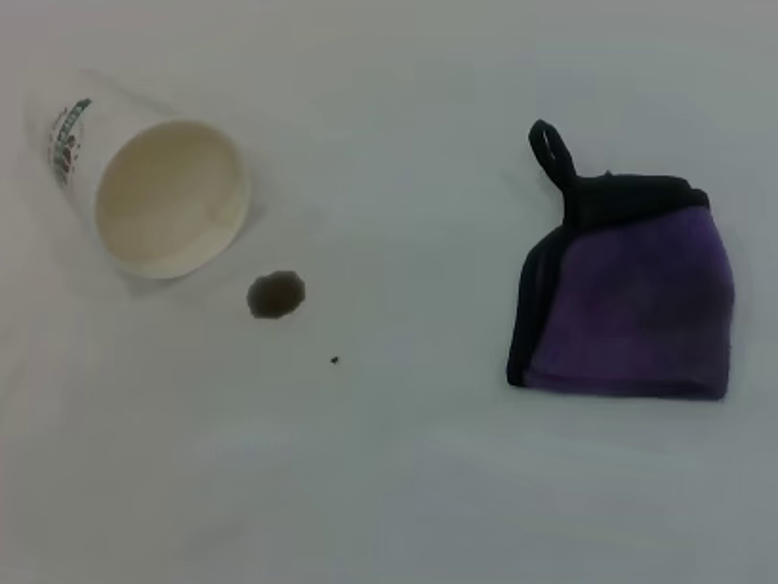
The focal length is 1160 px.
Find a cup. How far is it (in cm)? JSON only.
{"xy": [153, 184], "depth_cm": 63.3}
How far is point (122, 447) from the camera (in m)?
0.574
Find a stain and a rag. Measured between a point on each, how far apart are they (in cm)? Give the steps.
Stain: pixel (275, 294), depth: about 61.6 cm
Rag: pixel (634, 298), depth: about 56.9 cm
Difference across the image: about 18.6 cm
Depth difference = 61.6 - 56.9 = 4.7 cm
Straight-line distance = sqrt(difference across the image^2 + depth difference^2) = sqrt(18.6^2 + 4.7^2) = 19.2 cm
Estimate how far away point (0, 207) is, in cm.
66.9
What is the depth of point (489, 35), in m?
0.707
